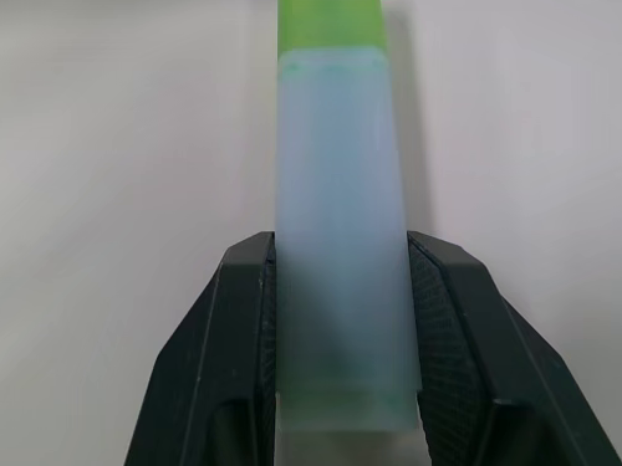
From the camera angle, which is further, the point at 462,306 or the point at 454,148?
the point at 454,148

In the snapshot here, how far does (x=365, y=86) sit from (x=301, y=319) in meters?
0.05

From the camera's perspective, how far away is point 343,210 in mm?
88

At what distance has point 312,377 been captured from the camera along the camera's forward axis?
0.08m

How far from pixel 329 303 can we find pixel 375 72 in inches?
1.90

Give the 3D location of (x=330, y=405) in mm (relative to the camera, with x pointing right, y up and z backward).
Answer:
(3, -27, -78)

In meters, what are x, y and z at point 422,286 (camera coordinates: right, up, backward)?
(0.018, -0.008, -0.080)

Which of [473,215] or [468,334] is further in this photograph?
[473,215]

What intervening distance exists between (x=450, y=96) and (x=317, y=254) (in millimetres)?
60

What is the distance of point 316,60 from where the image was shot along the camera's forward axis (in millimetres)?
99

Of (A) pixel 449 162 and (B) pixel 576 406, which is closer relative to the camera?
(B) pixel 576 406

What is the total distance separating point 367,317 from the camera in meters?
0.08

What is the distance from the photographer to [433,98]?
11.9 centimetres

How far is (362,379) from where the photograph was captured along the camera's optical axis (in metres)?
0.08

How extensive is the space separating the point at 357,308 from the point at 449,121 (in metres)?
0.06

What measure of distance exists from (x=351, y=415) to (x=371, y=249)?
0.03m

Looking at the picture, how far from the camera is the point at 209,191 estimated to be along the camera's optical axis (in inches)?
4.35

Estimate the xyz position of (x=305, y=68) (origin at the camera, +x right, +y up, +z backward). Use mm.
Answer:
(-1, 33, -98)

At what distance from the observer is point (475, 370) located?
6.3 cm

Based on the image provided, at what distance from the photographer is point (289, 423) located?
0.08m
